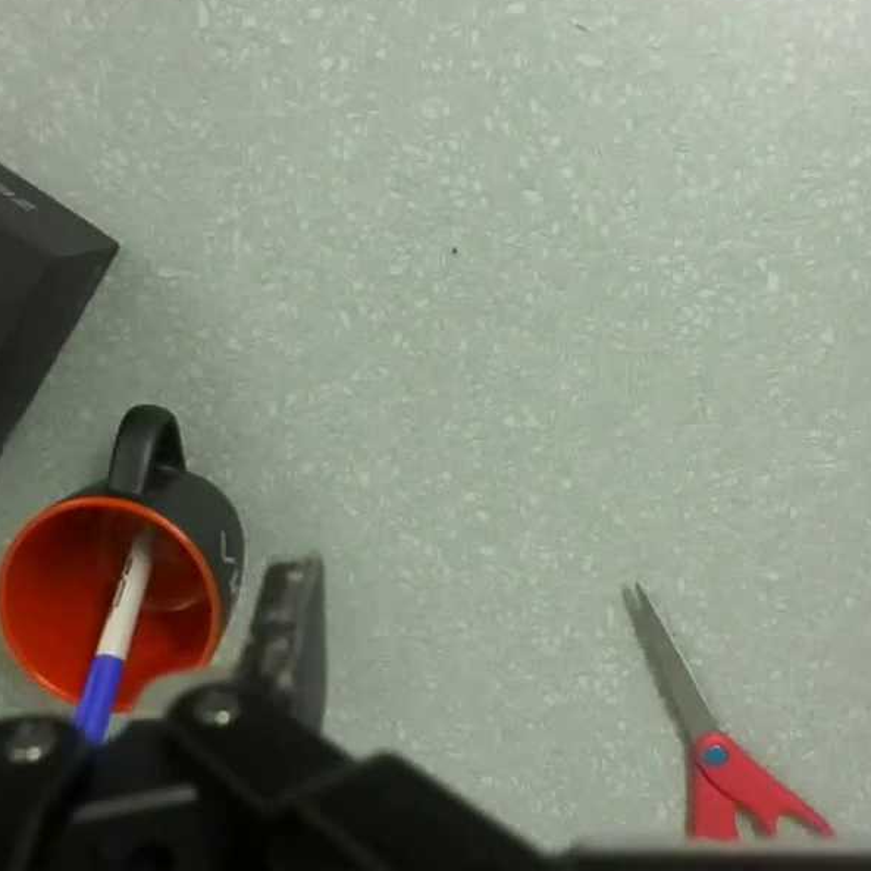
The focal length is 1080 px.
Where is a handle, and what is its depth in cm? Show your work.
Pixel: (146, 454)
Edges: (146, 404), (146, 489)
Apparent span = 489 - 404 = 85 px
Actual span ≈ 3.4 cm
Distance = focal length * actual span / apparent span = 1080 * 3.4 / 85 = 43.2 cm
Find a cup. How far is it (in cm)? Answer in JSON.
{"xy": [60, 567], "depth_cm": 45.5}
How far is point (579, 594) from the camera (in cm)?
48.7
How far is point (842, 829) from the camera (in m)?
0.503
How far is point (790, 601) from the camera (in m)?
0.478
